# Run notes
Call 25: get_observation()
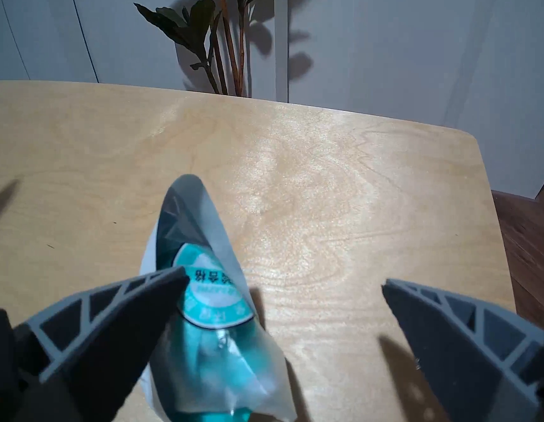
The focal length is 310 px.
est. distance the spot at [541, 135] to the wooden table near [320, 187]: 139 centimetres.
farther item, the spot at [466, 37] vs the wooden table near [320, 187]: The spot at [466, 37].
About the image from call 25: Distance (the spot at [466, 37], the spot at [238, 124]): 130 centimetres.
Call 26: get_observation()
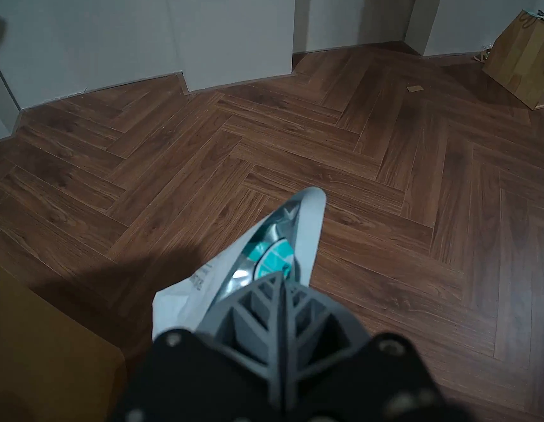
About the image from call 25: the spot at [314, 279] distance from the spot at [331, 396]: 7 centimetres.
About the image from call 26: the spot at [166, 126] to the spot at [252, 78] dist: 47 centimetres.
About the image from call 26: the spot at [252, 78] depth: 138 centimetres.
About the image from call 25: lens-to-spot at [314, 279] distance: 20 centimetres.
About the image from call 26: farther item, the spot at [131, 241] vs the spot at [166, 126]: The spot at [166, 126].
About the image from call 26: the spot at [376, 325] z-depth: 73 centimetres.
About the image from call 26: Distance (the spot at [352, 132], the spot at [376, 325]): 72 centimetres.
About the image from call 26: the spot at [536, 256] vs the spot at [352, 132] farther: The spot at [352, 132].
